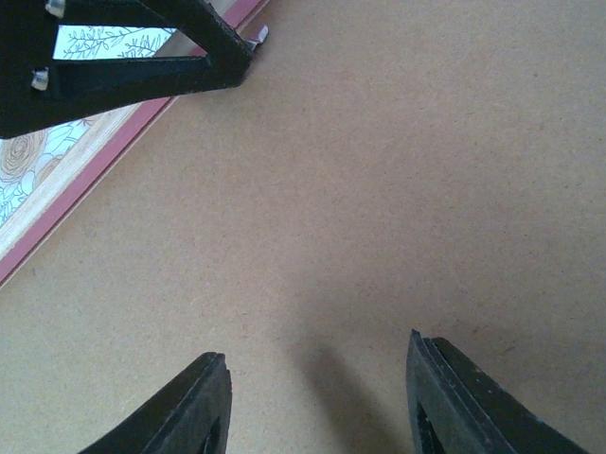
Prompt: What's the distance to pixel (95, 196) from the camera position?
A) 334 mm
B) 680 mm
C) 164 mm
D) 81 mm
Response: C) 164 mm

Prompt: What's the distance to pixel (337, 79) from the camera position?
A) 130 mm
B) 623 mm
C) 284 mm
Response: A) 130 mm

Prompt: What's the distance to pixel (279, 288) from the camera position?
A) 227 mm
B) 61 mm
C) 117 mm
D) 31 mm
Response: C) 117 mm

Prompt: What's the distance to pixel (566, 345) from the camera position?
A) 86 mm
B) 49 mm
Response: A) 86 mm

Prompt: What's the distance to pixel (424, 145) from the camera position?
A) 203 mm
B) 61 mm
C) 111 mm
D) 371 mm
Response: C) 111 mm

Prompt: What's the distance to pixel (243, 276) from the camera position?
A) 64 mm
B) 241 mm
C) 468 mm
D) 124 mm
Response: D) 124 mm

